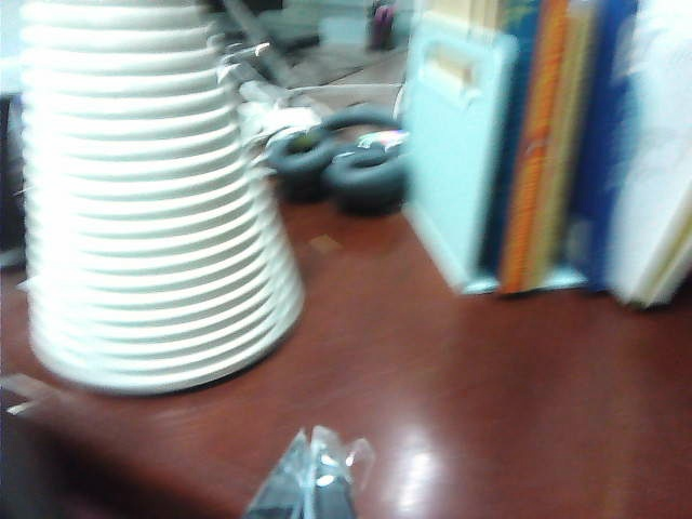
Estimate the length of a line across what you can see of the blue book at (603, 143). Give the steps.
Real size ≈ 2.9 cm
Endpoints: (582, 140), (626, 147)
Size in pixels = √((626 - 582)² + (147 - 140)²) = 45 px
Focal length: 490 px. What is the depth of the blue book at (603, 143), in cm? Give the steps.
Distance = focal length · real size / size in pixels = 490 · 2.9 / 45 = 31.6 cm
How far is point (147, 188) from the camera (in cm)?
24.5
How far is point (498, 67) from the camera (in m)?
0.30
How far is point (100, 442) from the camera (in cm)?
25.3
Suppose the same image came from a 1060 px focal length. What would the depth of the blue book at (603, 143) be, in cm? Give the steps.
Distance = focal length · real size / size in pixels = 1060 · 2.9 / 45 = 68.3 cm
